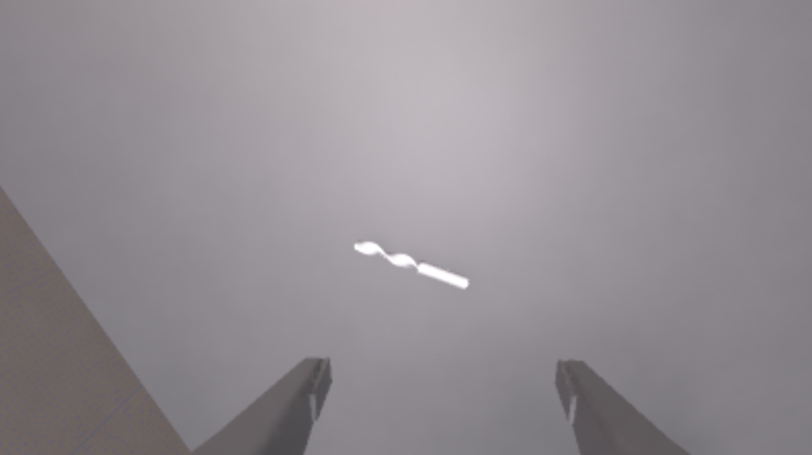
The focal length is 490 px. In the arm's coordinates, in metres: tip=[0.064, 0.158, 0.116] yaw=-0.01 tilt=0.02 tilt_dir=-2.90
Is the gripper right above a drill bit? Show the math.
Drill bit: at (411, 263)
Spot straight below the gripper: (450, 218)
Offset right in the picture ≈ -0.023 m
Offset up in the picture ≈ -0.026 m
Picture right, in the arm's axes = (cos(yaw), sin(yaw)) = (cos(-0.01), sin(-0.01)) = (1.000, -0.010)
Picture up, in the arm's axes = (-sin(yaw), cos(yaw)) = (0.010, 1.000)
Move = offset right × picture right + offset up × picture up = -0.023 × (1.000, -0.010) + (-0.026) × (0.010, 1.000) = (-0.023, -0.026) m
Goal = tip + move = (0.064, 0.158) + (-0.023, -0.026) = (0.041, 0.132) m
Distance to move = √((-0.023)² + (-0.026)²) = 0.035 m
Lined up (within 0.02 m)? 0.035 ≥ 0.02, so no
